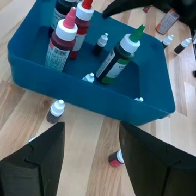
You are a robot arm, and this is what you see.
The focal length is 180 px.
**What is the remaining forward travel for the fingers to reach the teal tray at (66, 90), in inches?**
5.9 in.

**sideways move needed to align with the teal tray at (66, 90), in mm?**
Left 27 mm.

